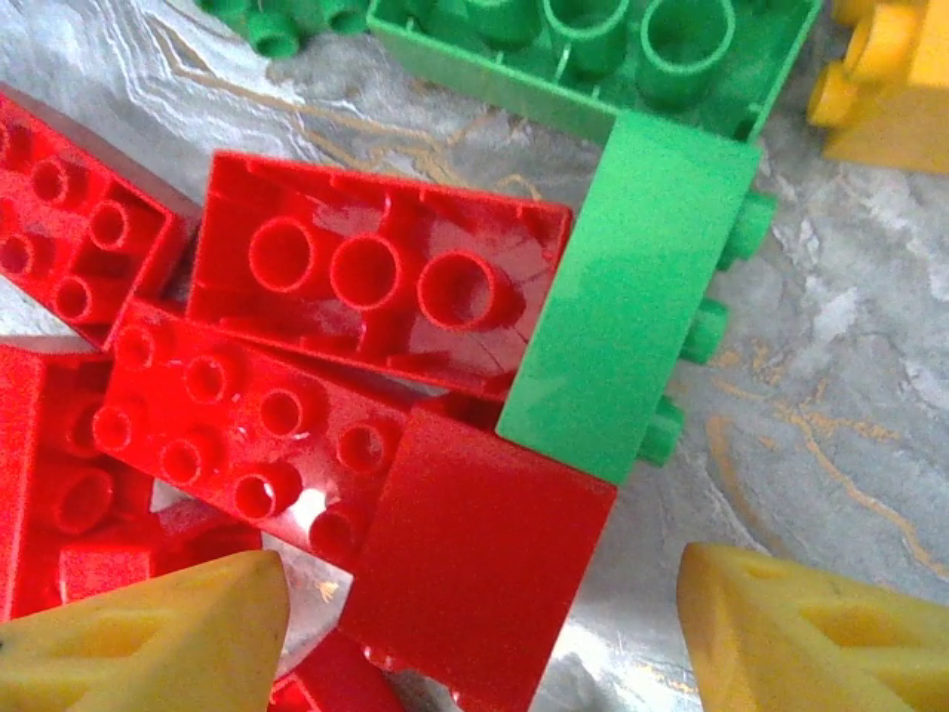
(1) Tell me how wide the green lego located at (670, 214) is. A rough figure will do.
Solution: About 1 inch.
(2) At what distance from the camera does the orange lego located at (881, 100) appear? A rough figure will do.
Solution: About 3 inches.
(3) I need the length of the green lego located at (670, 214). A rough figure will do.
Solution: About 2 inches.
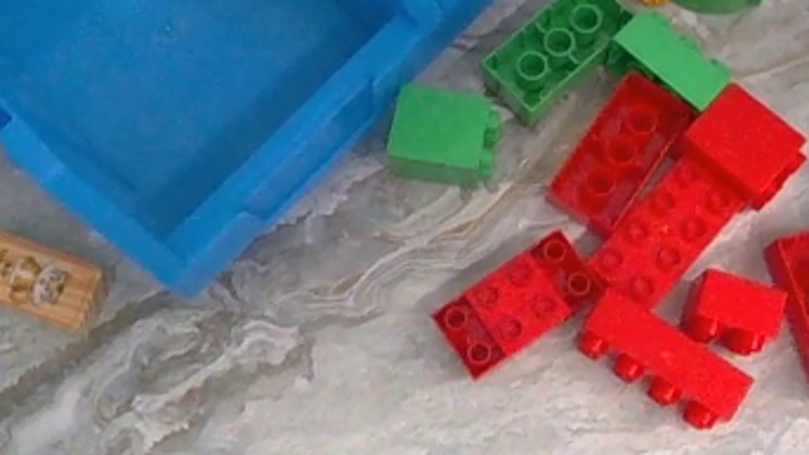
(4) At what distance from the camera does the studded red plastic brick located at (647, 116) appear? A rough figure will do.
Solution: About 15 inches.
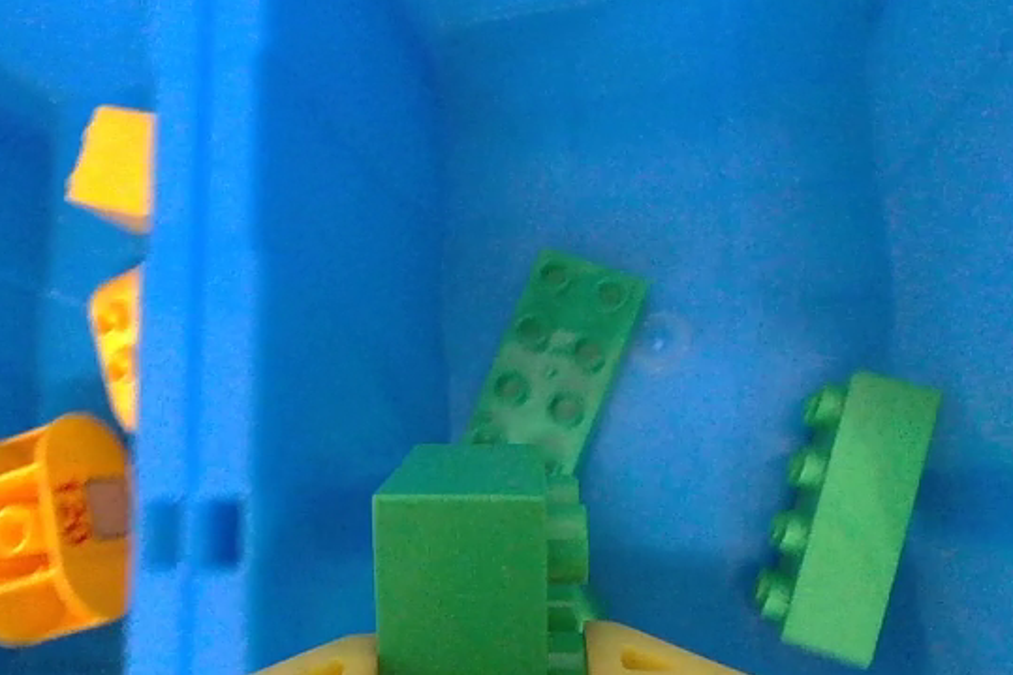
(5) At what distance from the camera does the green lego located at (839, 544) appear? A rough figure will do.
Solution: About 6 inches.
